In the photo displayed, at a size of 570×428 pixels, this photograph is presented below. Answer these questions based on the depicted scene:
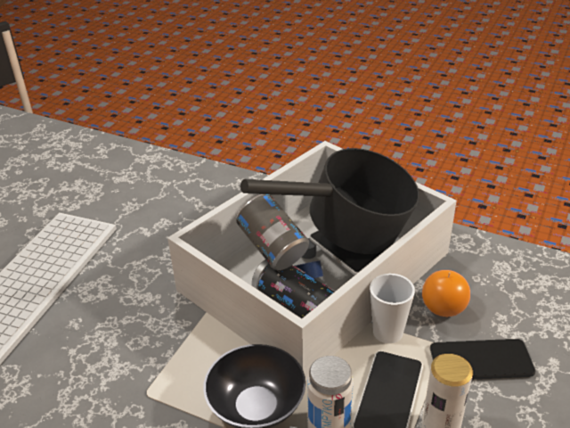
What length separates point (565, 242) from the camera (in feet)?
8.900

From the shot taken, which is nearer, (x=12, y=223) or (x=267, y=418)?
(x=267, y=418)

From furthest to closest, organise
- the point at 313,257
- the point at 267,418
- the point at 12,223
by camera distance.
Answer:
the point at 12,223, the point at 313,257, the point at 267,418

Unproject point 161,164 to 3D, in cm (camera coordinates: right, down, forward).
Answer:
(-27.6, -11.1, 152.1)

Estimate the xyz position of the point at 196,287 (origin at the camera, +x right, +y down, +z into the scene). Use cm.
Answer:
(-14.8, 12.3, 113.6)

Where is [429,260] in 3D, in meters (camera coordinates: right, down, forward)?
(0.256, 0.083, 1.208)

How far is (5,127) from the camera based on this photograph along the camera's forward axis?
1671 mm

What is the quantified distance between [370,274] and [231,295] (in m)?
0.220

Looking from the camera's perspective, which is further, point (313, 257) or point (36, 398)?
point (313, 257)

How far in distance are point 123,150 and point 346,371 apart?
0.893 m

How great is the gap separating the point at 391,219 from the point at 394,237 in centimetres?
6.7

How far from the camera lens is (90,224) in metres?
1.334

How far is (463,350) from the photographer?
106.3cm

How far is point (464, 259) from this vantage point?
1.246m

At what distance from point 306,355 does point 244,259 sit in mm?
300

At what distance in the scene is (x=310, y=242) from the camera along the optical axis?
4.093 ft

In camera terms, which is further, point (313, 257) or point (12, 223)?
point (12, 223)

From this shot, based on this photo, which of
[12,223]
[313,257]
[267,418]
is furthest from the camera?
[12,223]

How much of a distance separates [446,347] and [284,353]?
26.0cm

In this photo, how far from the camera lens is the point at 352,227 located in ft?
3.670

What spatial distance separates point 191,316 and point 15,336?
0.286 m

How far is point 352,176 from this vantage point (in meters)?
1.250

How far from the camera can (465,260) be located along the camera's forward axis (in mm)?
1244
